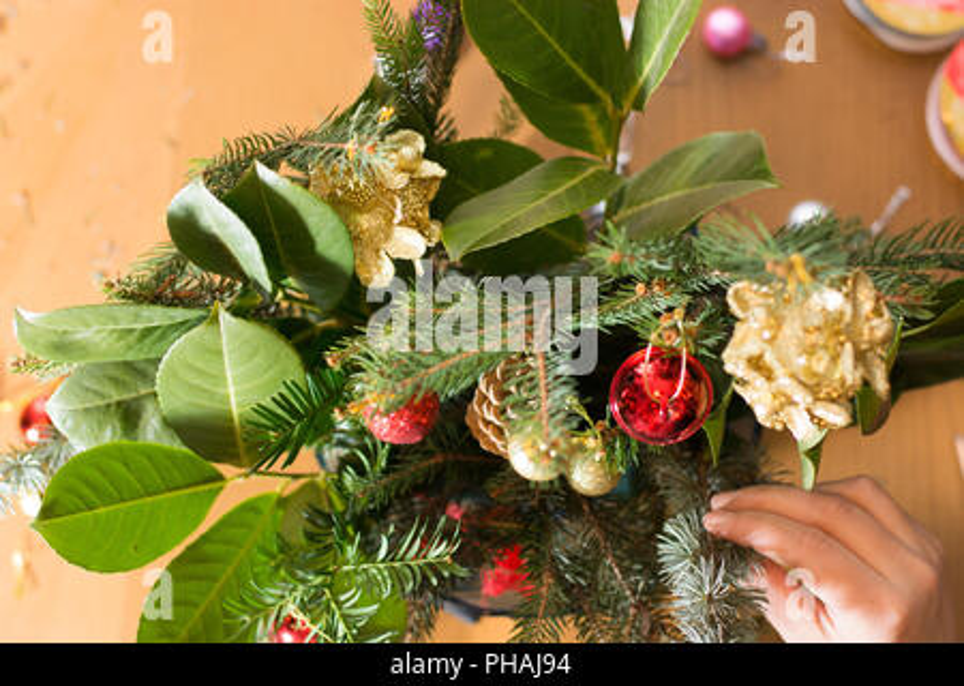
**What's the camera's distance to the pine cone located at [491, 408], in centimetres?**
Looks like 48.7 centimetres.

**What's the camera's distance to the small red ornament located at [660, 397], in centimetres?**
Looks like 43.7 centimetres.

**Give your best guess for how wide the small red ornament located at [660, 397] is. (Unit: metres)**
Approximately 0.046 metres.

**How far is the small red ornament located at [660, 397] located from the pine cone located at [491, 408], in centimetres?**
approx 9.0 centimetres

